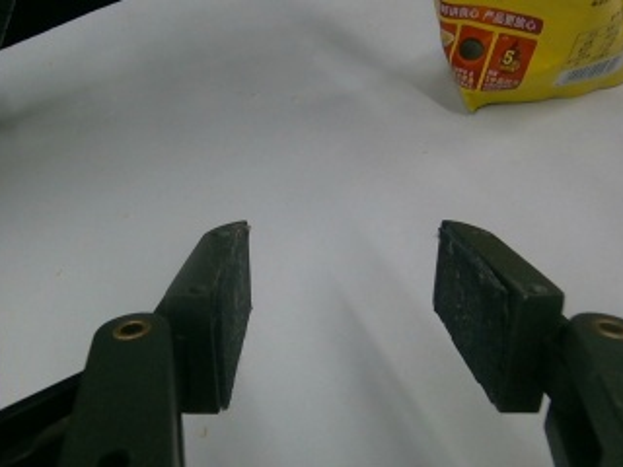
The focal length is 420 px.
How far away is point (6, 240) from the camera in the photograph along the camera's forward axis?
21.8cm

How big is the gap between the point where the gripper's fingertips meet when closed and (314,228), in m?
0.080

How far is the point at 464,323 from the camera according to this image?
88 mm

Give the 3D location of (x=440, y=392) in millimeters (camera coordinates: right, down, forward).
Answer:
(44, 54, 144)

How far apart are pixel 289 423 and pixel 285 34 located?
0.245m

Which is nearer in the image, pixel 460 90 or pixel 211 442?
pixel 211 442

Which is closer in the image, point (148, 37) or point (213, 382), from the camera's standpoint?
point (213, 382)

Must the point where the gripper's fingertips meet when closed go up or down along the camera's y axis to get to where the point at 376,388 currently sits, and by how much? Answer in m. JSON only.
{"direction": "down", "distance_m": 0.048}

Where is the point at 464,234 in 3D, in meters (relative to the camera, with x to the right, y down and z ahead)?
(0.033, 0.000, 0.093)

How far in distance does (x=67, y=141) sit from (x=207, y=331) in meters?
0.238

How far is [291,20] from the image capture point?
0.295m

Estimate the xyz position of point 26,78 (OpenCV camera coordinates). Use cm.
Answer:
(-20.8, -11.3, 30.6)

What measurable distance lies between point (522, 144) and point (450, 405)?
0.128m

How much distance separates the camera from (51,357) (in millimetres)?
175

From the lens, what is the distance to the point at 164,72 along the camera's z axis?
28.1 cm

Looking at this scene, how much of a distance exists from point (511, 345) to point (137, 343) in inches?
2.38

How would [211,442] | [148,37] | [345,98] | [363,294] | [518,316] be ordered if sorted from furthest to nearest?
[148,37] > [345,98] > [363,294] > [211,442] > [518,316]

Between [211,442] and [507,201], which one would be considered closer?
[211,442]

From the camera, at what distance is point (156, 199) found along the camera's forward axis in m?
0.217

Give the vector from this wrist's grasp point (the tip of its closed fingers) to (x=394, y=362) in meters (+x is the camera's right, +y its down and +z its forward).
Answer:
(0.021, 0.040, 0.040)

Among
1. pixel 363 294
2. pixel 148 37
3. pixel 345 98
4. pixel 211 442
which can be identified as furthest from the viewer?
pixel 148 37

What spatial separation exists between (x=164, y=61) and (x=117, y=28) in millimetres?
75

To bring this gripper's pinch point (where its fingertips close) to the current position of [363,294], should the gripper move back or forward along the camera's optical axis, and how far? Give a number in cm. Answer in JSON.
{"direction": "forward", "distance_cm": 5.7}

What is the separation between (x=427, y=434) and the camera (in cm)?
13.7

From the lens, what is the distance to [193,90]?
26.5 cm

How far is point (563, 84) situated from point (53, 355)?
0.856 feet

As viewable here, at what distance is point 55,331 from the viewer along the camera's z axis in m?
0.182
